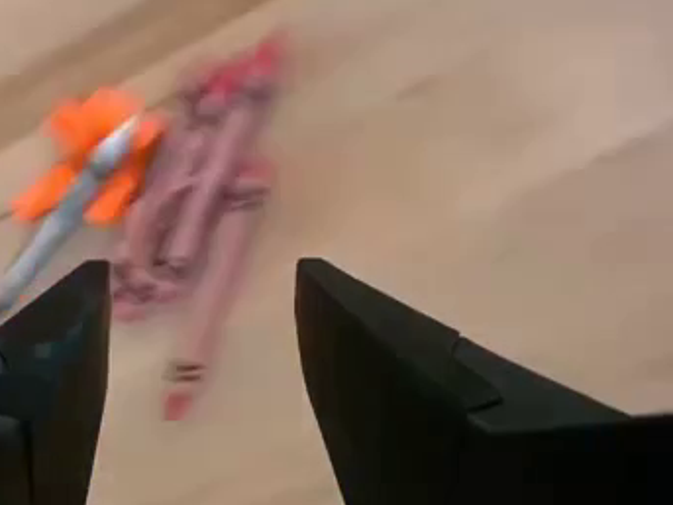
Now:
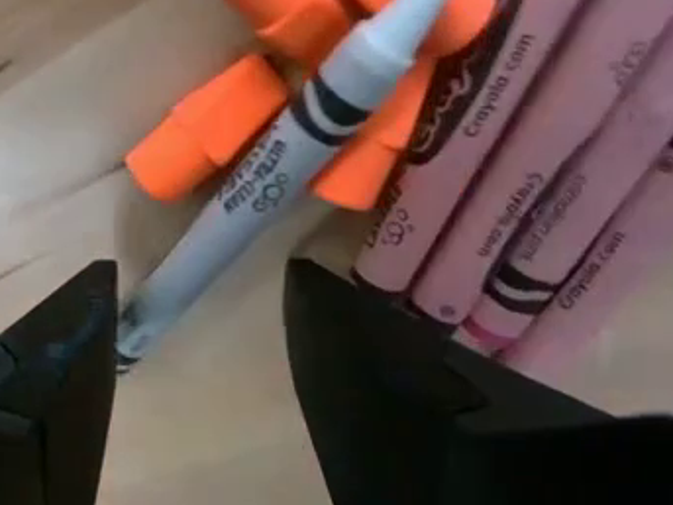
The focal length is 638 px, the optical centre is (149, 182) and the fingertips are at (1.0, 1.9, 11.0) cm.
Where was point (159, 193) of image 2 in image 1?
[24, 223]
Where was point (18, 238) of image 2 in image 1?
out of view
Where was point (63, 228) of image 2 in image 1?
out of view
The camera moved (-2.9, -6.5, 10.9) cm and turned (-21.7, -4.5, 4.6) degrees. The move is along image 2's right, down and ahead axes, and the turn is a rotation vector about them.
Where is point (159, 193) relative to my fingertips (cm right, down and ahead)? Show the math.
Same point in image 1: (24, 223)
Lens distortion: small
Without the rotation = (24, 223) rotated by (21.7, 4.5, -4.6) degrees = (65, -16)
Disparity in y = -16 − 193 = -209 px
Pixels from centre = -16 − 182 = -198 px
Depth = (focal length × move down − pixels from centre × move ahead) / disparity = (638 × (-6.5) − (-198) × 10.9) / (-209) = (-4147 − (-2158.2)) / (-209) = -1988.8 / (-209) = 9.5 cm
Right of the camera = (x − centre x) × depth / focal length = (159 − 149) × 9.5 / 638 = 0.1 cm
Down from the camera = (y − centre y) × depth / focal length = (193 − 182) × 9.5 / 638 = 0.2 cm
Offset = (right, down, depth) − fingertips = (0.1, 0.2, 9.5) − (1.0, 1.9, 11.0) = (-0.9, -1.7, -1.5) cm
Between the fingers? no
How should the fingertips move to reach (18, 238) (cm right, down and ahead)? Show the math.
Same point in image 1: out of view, so can't triangulate
Depth by eye ≈ 11.3 cm
Right of the camera = (x − centre x) × depth / focal length = (18 − 149) × 11.3 / 638 = -2.3 cm
Down from the camera = (y − centre y) × depth / focal length = (238 − 182) × 11.3 / 638 = 1.0 cm
Offset = (right, down, depth) − fingertips = (-2.3, 1.0, 11.3) − (1.0, 1.9, 11.0) = (-3.3, -0.9, 0.3) cm
Between the fingers? maybe
